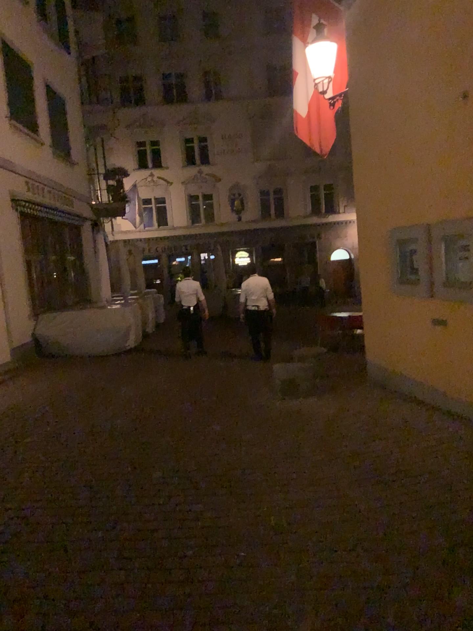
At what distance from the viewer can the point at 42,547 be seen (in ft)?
9.53

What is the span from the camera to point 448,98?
14.6ft

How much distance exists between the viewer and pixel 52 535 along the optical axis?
120 inches

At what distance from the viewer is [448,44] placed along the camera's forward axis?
4363 mm

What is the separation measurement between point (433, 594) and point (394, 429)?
88.8 inches

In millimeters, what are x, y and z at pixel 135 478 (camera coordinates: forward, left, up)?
(3807, 725, -1231)

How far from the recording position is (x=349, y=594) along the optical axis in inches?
93.1

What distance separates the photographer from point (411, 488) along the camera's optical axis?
338cm

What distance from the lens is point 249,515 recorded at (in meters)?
3.17

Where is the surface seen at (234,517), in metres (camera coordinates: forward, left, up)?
(3.14, 0.01, -1.25)

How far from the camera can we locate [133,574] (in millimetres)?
2611

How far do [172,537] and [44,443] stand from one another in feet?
7.10

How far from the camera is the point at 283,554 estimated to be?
2.70m

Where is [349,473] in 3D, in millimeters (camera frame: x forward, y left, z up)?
(3695, -806, -1160)
